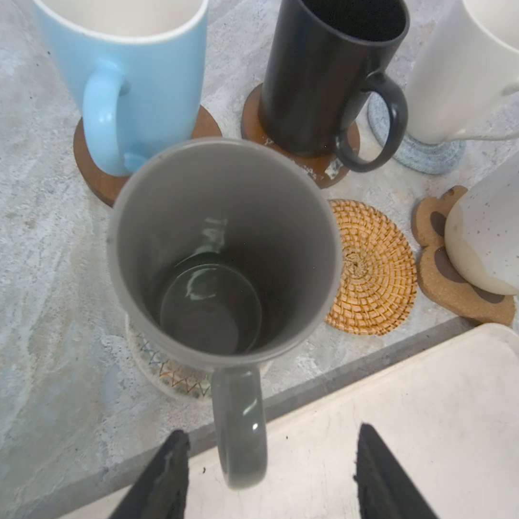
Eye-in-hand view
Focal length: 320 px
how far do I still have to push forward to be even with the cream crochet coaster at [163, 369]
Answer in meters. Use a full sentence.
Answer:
The forward distance from the fingertips along the gripper's axis to the cream crochet coaster at [163, 369] is 0.087 m.
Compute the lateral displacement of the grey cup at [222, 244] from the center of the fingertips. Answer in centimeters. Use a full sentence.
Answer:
To be in line with the grey cup at [222, 244], the fingertips should slide 2.5 cm to the left.
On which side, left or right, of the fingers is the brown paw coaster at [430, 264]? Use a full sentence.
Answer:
From the hand's current position, the brown paw coaster at [430, 264] is to the right.
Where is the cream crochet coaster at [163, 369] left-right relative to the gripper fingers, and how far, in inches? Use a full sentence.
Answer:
With respect to the gripper tips, the lateral displacement of the cream crochet coaster at [163, 369] is 2.4 in to the left.
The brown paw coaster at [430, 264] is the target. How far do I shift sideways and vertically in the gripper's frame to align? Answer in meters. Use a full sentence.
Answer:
The sideways and vertical offset from the gripper's axis to the brown paw coaster at [430, 264] is 0.139 m to the right and 0.036 m down.
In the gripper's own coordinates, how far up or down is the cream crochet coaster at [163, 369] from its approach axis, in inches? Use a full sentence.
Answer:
In the gripper's frame, the vertical correction needed to align with the cream crochet coaster at [163, 369] is 2.2 in down.
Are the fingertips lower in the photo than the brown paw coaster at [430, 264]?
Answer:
Yes.
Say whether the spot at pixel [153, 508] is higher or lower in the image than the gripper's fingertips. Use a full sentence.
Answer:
The spot at pixel [153, 508] is lower in the image.
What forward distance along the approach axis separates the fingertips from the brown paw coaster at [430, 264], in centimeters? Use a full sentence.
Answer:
Moving straight along its axis, the tool tip reaches the level of the brown paw coaster at [430, 264] after 17.7 cm.
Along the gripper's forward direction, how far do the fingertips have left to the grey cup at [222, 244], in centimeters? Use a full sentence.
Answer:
The fingertips would come level with the grey cup at [222, 244] after a forward move of 11.9 cm.
